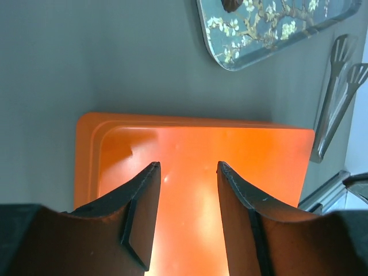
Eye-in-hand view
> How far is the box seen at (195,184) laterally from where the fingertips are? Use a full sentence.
The lateral move that lines the hand up with the box seen at (195,184) is 7 mm right.
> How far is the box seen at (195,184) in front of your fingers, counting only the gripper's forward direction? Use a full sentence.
Measured along the approach axis, the fingertips are short of the box seen at (195,184) by 21 mm.
